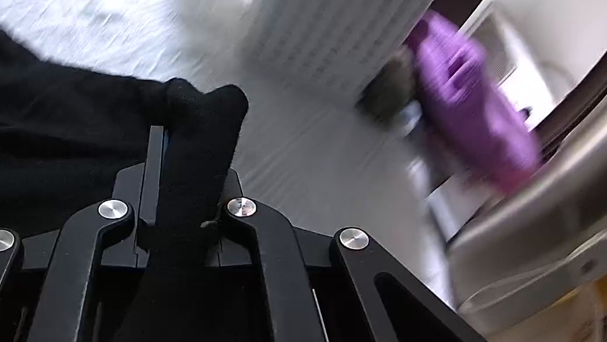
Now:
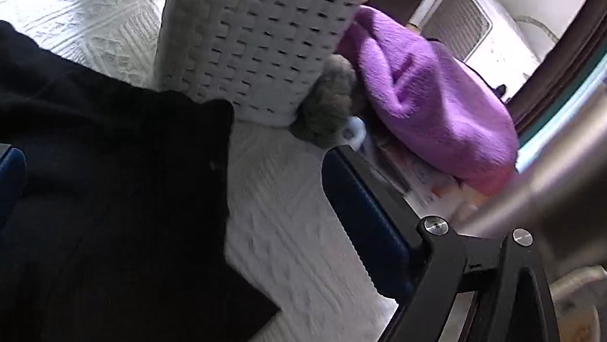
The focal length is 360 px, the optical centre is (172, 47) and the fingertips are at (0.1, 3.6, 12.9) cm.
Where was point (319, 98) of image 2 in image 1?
[384, 82]
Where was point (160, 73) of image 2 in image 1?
[254, 40]
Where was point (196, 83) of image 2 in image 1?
[283, 54]
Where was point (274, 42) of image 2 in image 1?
[359, 24]
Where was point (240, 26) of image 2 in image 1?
[335, 5]
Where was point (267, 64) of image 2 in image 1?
[348, 44]
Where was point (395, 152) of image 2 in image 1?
[439, 142]
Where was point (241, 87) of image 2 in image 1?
[321, 62]
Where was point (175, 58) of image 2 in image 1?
[270, 27]
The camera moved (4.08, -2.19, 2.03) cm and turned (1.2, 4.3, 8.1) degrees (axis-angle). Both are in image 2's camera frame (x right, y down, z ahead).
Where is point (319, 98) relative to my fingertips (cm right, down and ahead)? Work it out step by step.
Same point in image 1: (384, 82)
Lens distortion: too large to triangulate
Depth by eye ≈ 20.3 cm
Right of the camera ≈ 8.8 cm
Down from the camera ≈ 3.1 cm
From the fingertips = (right, down, depth) - fingertips = (8.8, 3.1, 20.3) - (0.1, 3.6, 12.9) = (8.7, -0.5, 7.4) cm
Would closing now pinch that exact spot? no
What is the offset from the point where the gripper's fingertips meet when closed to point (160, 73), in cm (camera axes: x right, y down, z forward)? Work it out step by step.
Same point in image 1: (254, 40)
Lens distortion: small
Corrected for the turn = (254, 40) rotated by (-1.2, -4.3, -8.1) degrees = (225, 38)
Parallax in x = 225 - 160 = 65 px
Pixels from centre = 225 - 172 = 53 px
Depth = (focal length × move right - pixels from centre × move ahead) / parallax = (360 × 4.08 - 53 × 2.03) / 65 = (1468.8 - 107.59) / 65 = 1361.21 / 65 = 20.9 cm
Right of the camera = (x - centre x) × depth / focal length = (160 - 172) × 20.9 / 360 = -0.7 cm
Down from the camera = (y - centre y) × depth / focal length = (73 - 47) × 20.9 / 360 = 1.5 cm
From the fingertips = (right, down, depth) - fingertips = (-0.7, 1.5, 20.9) - (0.1, 3.6, 12.9) = (-0.8, -2.1, 8.0) cm
Would closing now pinch that exact spot? no
